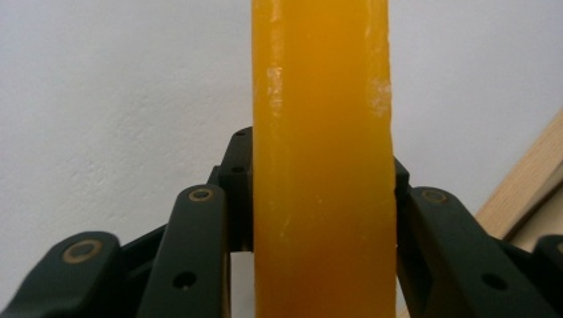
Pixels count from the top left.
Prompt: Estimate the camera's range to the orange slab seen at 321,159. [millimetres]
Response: ~72 millimetres

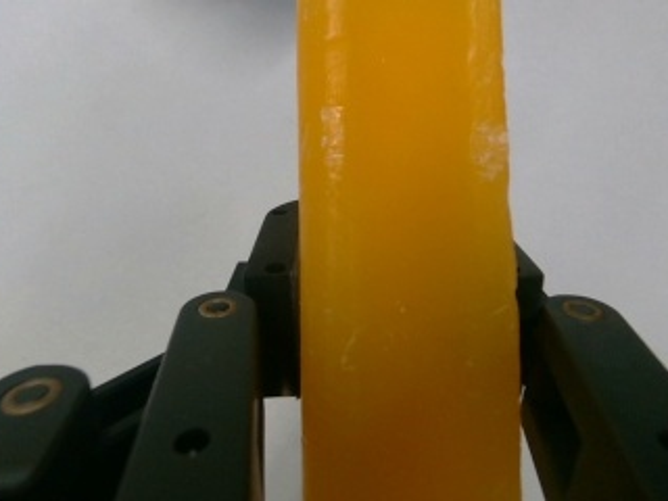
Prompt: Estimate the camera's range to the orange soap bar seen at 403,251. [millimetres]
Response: ~72 millimetres

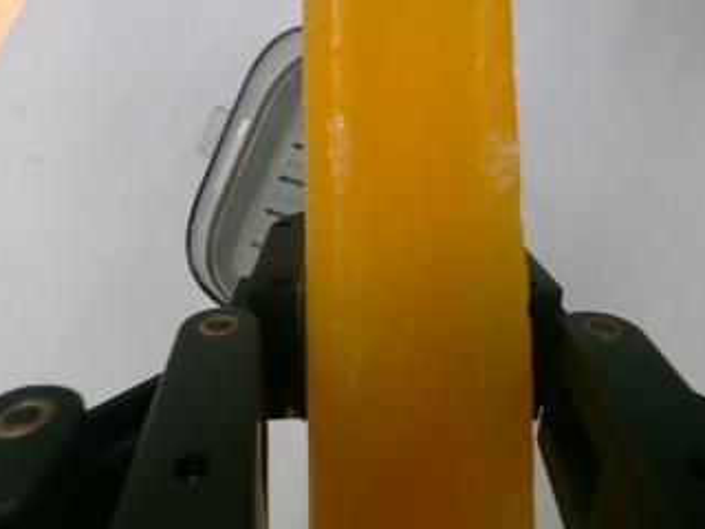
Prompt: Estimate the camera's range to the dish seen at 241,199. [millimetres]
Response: ~208 millimetres

